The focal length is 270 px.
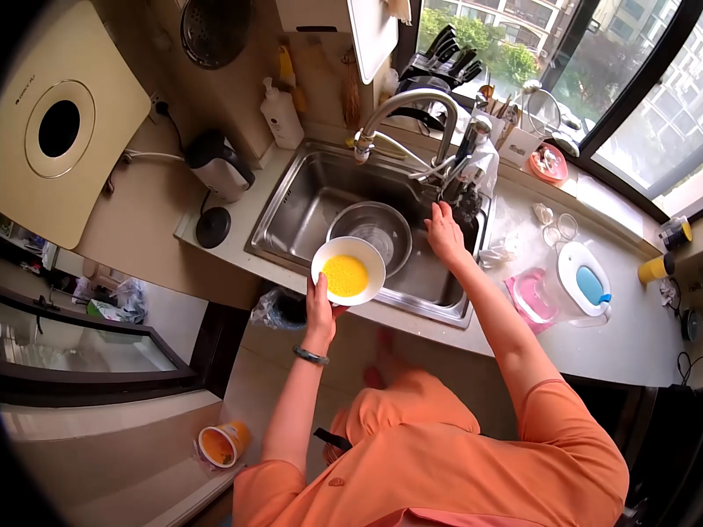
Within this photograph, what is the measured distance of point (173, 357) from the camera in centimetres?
142.5

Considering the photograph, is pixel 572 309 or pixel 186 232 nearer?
pixel 572 309

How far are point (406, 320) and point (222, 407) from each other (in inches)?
54.75

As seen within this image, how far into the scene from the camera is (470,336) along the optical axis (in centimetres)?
65.9

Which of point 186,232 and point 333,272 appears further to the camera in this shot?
point 186,232

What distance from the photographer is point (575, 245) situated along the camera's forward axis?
441 mm

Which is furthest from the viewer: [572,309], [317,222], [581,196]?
[317,222]

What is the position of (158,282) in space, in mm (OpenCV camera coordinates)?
(-740, 79, 837)

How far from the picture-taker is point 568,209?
710mm

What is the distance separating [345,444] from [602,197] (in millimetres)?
1078

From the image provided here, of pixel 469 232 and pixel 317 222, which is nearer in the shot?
pixel 469 232

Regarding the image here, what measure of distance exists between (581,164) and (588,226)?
238 millimetres

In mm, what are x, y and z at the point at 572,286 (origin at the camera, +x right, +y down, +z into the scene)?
(452, 54, 422)

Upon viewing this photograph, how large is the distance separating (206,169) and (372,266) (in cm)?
54.7

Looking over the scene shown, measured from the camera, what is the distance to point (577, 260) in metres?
0.43

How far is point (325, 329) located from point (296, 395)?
0.12 metres

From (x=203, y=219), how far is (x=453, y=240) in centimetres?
74.4

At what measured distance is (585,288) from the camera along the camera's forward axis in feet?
1.38

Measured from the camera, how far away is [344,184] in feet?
4.01

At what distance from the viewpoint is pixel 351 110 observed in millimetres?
688

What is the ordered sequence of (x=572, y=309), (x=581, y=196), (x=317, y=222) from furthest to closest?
(x=317, y=222) → (x=581, y=196) → (x=572, y=309)

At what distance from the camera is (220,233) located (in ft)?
2.56

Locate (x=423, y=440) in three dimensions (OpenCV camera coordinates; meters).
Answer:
(0.094, 0.250, 0.310)
